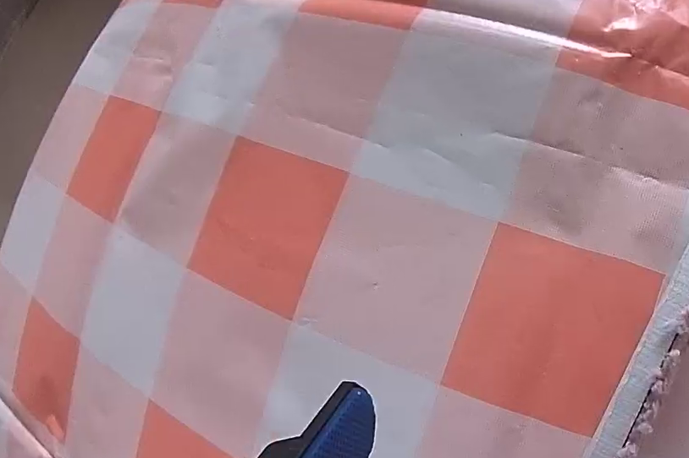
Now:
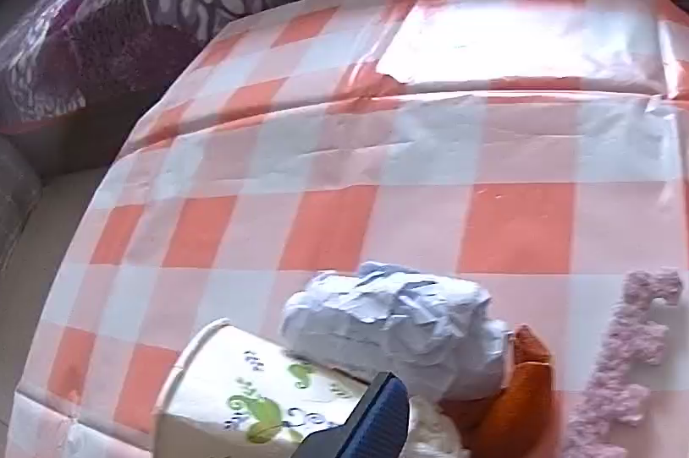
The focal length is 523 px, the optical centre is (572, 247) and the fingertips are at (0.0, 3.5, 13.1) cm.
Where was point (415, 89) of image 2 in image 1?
out of view
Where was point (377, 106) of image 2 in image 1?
[666, 89]
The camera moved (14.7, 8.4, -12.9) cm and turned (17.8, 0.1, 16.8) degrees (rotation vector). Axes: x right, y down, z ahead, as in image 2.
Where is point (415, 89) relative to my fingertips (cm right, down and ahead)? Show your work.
Same point in image 1: out of view, so can't triangulate
Depth ≈ 31.4 cm
Right of the camera ≈ -10.1 cm
Down from the camera ≈ -10.1 cm
From the fingertips = (right, down, depth) - fingertips = (-10.1, -10.1, 31.4) - (0.0, 3.5, 13.1) = (-10.1, -13.6, 18.3) cm
Would closing now pinch that exact spot? no
